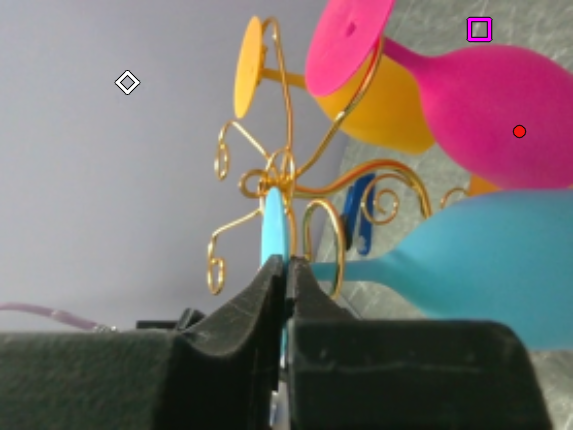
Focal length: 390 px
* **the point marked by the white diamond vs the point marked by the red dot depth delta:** 48.1 centimeters
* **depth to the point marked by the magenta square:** 52.3 centimeters
